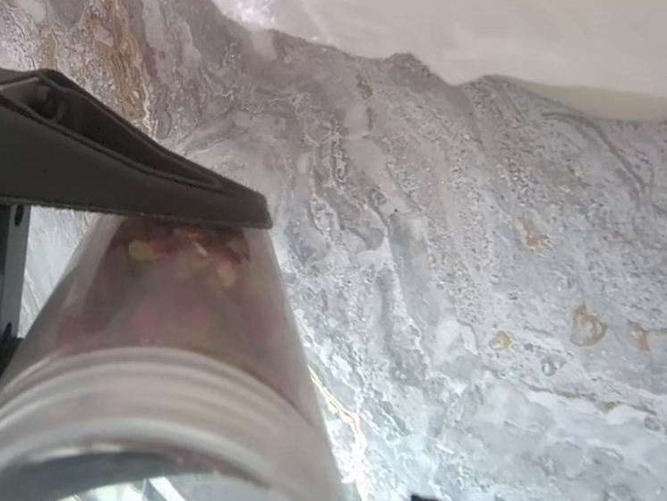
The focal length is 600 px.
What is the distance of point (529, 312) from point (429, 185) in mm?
67

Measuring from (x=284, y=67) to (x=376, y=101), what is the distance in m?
0.050

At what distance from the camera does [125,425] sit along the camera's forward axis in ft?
0.264

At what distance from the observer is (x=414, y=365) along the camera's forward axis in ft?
1.041

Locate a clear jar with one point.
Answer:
(169,338)

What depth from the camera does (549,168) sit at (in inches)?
11.91

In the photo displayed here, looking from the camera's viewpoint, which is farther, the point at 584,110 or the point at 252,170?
the point at 252,170

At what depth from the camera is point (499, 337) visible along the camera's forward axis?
31.1 centimetres

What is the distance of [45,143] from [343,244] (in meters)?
0.208

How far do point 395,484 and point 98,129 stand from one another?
0.233 meters

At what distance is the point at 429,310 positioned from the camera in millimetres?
314

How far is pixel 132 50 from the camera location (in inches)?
12.84

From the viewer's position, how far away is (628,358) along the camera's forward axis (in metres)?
0.305

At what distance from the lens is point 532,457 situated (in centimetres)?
31.3

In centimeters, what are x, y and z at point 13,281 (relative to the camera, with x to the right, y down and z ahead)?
(-10.3, 1.0, 17.8)

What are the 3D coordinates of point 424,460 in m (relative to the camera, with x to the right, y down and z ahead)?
(0.038, 0.092, 0.320)

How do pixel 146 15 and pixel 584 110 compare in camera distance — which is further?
pixel 146 15
